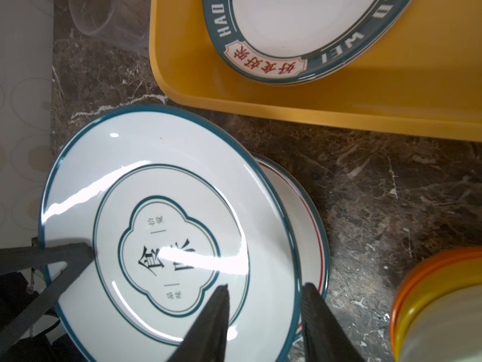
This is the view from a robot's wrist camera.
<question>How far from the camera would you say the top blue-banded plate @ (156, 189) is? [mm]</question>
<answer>Estimated at 147 millimeters.</answer>
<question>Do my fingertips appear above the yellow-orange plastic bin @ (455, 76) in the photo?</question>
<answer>No.</answer>
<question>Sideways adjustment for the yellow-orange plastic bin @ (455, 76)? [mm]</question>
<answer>For the yellow-orange plastic bin: 144 millimeters to the right.</answer>
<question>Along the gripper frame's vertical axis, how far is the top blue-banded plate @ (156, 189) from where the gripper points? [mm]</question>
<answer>Nudge it 16 millimeters up.</answer>
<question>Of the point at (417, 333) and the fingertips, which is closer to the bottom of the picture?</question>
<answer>The point at (417, 333) is nearer the bottom of the picture than the fingertips.</answer>
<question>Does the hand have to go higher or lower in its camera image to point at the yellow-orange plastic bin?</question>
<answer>Direction: up.</answer>
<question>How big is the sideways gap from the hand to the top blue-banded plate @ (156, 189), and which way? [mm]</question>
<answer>78 millimeters to the left, roughly.</answer>
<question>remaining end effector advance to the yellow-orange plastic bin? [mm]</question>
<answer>I'd say 104 millimeters.</answer>
